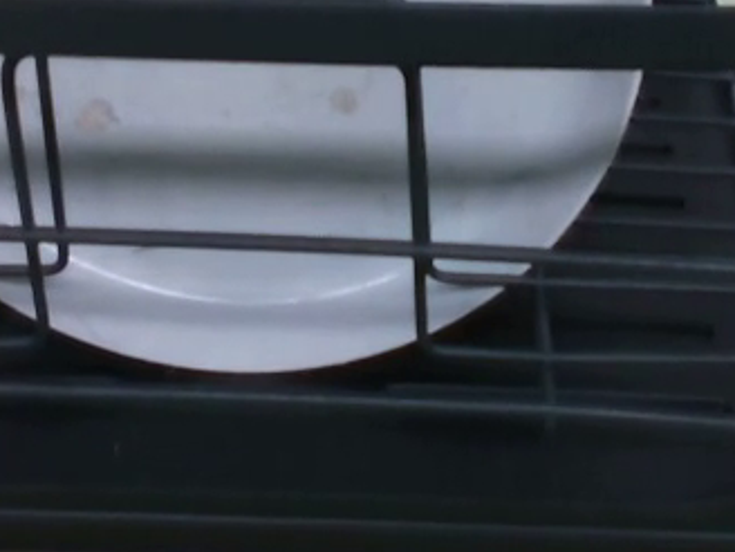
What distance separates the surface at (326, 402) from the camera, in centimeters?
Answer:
29.7 cm.
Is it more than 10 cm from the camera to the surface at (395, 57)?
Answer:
Yes.
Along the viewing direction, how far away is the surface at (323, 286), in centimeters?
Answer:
31.6 cm.
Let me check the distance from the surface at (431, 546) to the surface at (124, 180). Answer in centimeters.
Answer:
10.8 cm.
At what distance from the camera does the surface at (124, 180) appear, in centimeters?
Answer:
31.1 cm.
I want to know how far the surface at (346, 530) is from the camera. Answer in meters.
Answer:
0.285 m.
